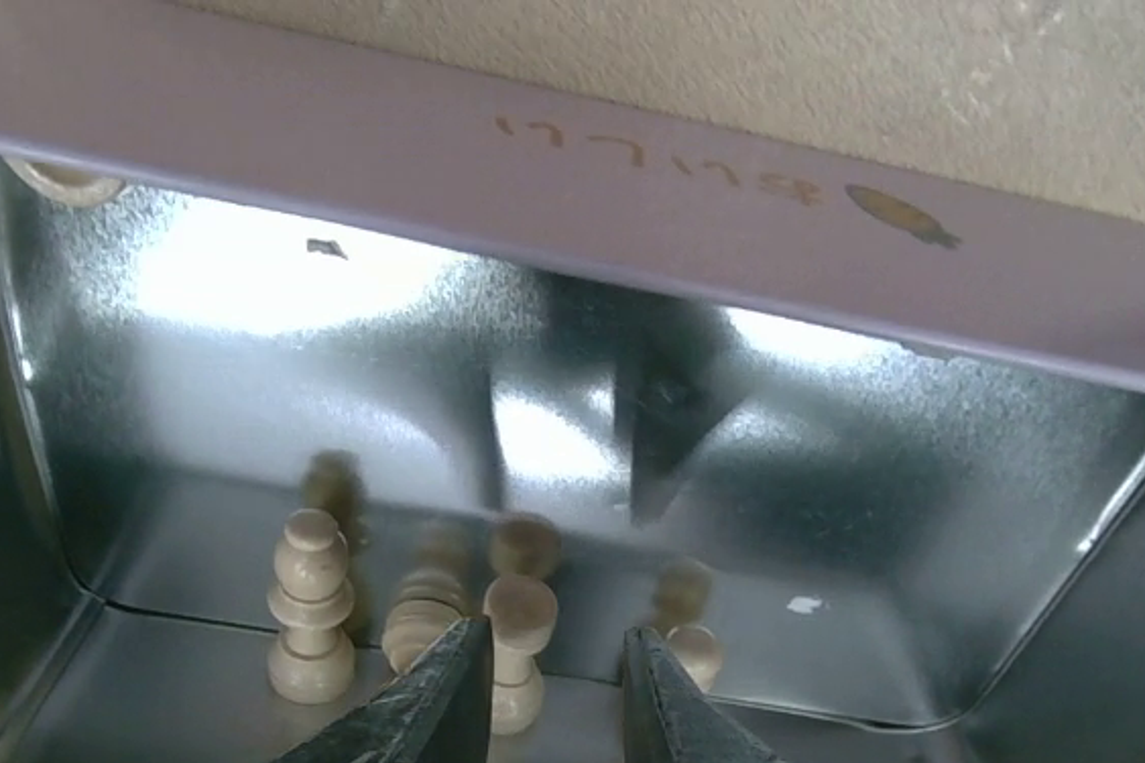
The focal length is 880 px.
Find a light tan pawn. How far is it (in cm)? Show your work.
Pixel: (527, 538)
Edge pixels: (490, 541), (561, 549)
Apparent size = √((561 − 490)² + (549 − 541)²) = 71 px
Real size ≈ 1.3 cm
Distance = focal length × real size / apparent size = 880 × 1.3 / 71 = 16.1 cm
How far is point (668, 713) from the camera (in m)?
0.099
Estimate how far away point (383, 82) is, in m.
0.102
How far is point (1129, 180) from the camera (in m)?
0.123
